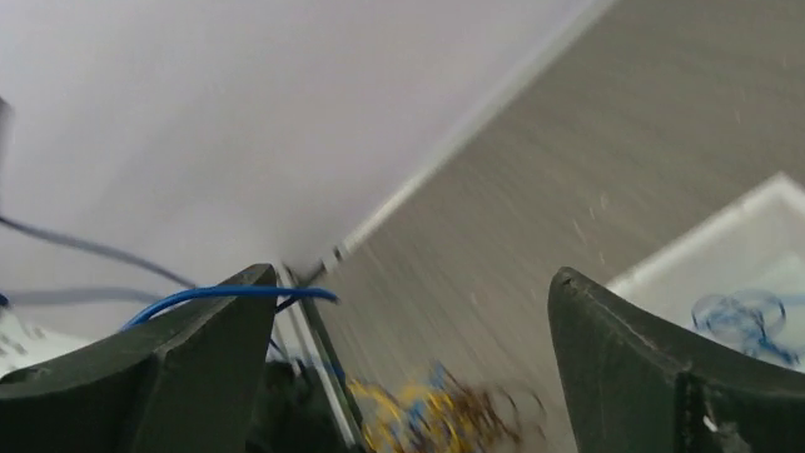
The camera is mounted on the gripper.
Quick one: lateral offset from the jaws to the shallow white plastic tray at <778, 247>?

10.6 inches right

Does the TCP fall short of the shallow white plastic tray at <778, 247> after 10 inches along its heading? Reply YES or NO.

NO

